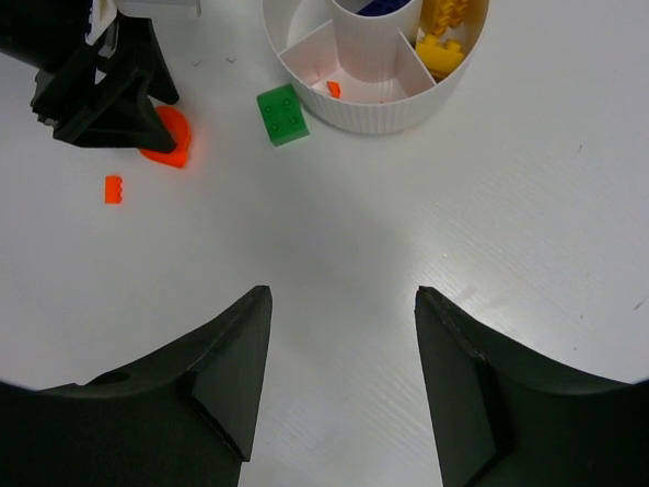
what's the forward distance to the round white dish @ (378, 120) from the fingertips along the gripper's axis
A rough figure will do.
18 centimeters.
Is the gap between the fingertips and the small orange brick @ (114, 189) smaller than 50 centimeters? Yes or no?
Yes.
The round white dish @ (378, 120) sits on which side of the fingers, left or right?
Right.
